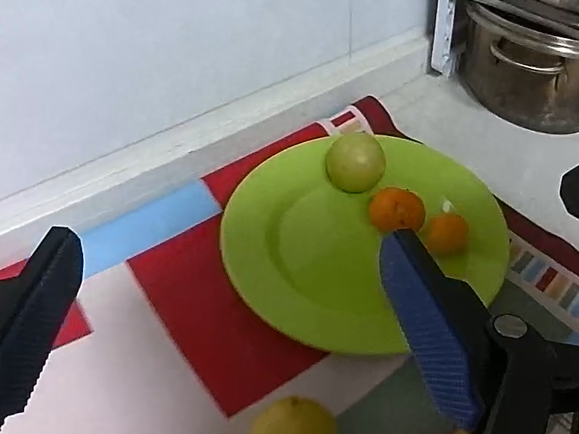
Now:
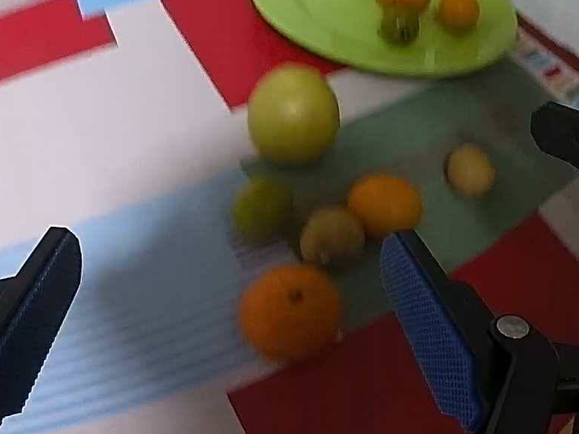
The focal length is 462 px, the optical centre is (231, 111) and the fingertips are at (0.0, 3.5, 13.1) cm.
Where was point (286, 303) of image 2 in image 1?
out of view
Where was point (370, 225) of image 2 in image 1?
out of view
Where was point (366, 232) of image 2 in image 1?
out of view
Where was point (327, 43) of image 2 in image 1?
[311, 319]
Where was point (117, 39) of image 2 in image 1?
[92, 327]
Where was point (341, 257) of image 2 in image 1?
out of view
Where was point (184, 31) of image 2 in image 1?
[160, 310]
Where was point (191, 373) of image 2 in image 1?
out of view
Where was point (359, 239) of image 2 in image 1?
out of view
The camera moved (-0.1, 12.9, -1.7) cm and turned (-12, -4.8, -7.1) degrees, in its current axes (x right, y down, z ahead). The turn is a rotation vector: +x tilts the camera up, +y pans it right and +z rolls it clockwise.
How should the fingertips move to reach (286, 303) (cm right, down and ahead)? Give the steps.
Same point in image 1: out of view, so can't triangulate
Estimated depth ≈ 15.8 cm
Right of the camera ≈ 2.0 cm
Down from the camera ≈ 7.0 cm
Offset = (right, down, depth) − fingertips = (2.0, 7.0, 15.8) − (0.0, 3.5, 13.1) = (2.0, 3.5, 2.7) cm
Between the fingers? no
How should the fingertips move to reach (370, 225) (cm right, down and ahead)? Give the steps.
Same point in image 1: out of view, so can't triangulate
Estimated depth ≈ 19.7 cm
Right of the camera ≈ 6.3 cm
Down from the camera ≈ 5.2 cm
Offset = (right, down, depth) − fingertips = (6.3, 5.2, 19.7) − (0.0, 3.5, 13.1) = (6.3, 1.7, 6.6) cm
Between the fingers? no
